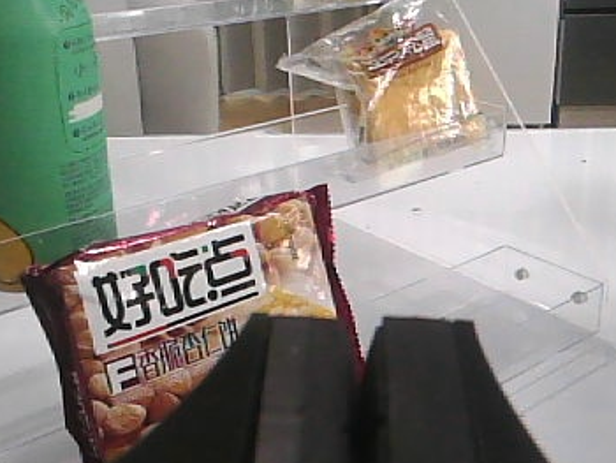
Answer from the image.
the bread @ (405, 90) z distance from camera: 19in
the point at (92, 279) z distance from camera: 14in
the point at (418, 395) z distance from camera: 4in
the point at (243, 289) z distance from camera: 15in
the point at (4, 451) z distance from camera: 18in
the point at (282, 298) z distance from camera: 16in
